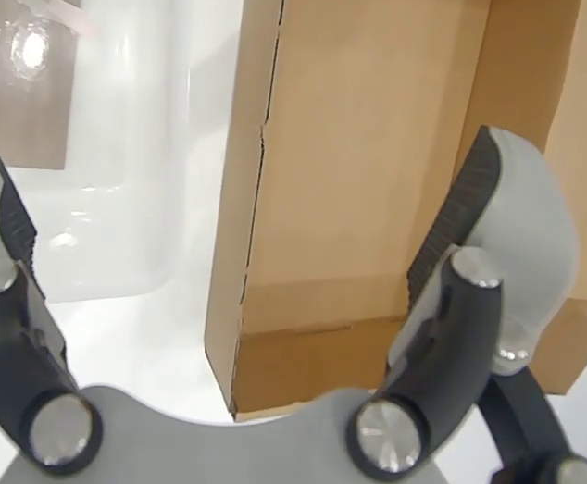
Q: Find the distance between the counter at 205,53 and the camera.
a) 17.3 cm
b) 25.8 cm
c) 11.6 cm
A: b) 25.8 cm
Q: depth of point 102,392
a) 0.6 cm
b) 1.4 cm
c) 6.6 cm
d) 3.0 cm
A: c) 6.6 cm
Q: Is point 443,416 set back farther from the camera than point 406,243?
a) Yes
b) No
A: b) No
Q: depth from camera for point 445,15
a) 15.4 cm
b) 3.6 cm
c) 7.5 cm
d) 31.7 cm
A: d) 31.7 cm
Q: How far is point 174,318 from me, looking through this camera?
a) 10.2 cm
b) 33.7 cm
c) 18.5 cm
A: b) 33.7 cm
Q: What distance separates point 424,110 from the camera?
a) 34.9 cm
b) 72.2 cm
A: a) 34.9 cm
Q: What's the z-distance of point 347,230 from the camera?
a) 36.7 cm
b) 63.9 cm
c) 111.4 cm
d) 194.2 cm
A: a) 36.7 cm
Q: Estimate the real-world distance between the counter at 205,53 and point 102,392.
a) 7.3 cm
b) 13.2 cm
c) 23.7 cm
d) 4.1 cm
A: c) 23.7 cm
